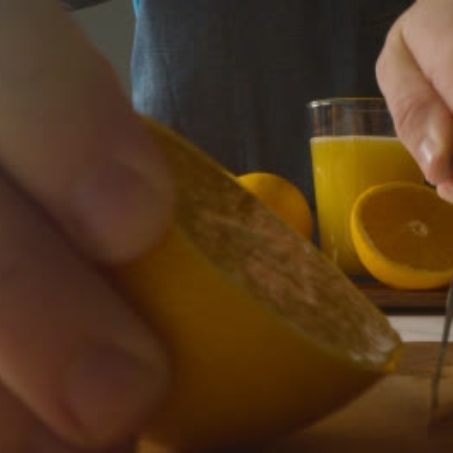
<question>How far back from the lens is the spot at column 235, row 356 in mm? Tell me briefly.</question>
<answer>Looks like 288 millimeters.</answer>
<question>In this photo, does the halved orange near column 409, row 235 lie less than 1200 millimeters from the point the shot was taken from? Answer yes or no.</question>
<answer>Yes</answer>
<question>Give the depth of the glass of orange juice relative to the camera. Report lengths in mm. Answer in a sentence.</question>
<answer>The camera is 611 millimeters from the glass of orange juice.</answer>
<question>Can you tell how far the spot at column 110, row 229 is from the camera in mm? Answer in a sentence.</question>
<answer>The depth is 268 millimeters.</answer>
<question>How far off is the spot at column 181, row 342 from whoever took this picture in mm? Tell me briefly.</question>
<answer>Close to 285 millimeters.</answer>
<question>please estimate depth for the spot at column 223, row 93
Report lengths in mm. Tell me briefly.</question>
<answer>About 728 millimeters.</answer>
<question>The glass of orange juice near column 352, row 167 is how far from the halved orange near column 409, row 235 in mm? Answer in a sentence.</question>
<answer>The distance is about 80 millimeters.</answer>
